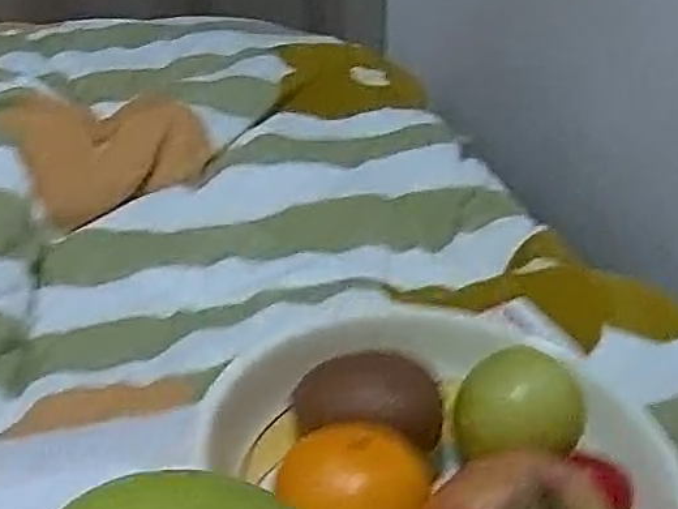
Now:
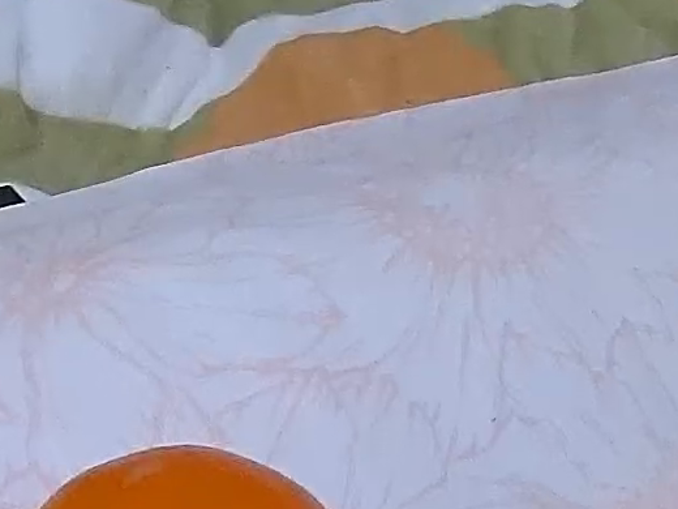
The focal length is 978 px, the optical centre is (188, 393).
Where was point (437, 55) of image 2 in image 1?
[150, 403]
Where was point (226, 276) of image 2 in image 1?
out of view
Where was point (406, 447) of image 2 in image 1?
out of view
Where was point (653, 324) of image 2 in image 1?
out of view
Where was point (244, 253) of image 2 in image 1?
out of view
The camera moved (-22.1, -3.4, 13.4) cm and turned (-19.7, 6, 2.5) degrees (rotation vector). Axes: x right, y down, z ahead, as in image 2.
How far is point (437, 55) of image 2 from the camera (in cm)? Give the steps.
Match in image 1: (150, 403)
Lens distortion: too large to triangulate
Estimated depth ≈ 46.3 cm
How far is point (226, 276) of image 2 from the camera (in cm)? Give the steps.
Match in image 1: out of view, so can't triangulate
Estimated depth ≈ 20.8 cm
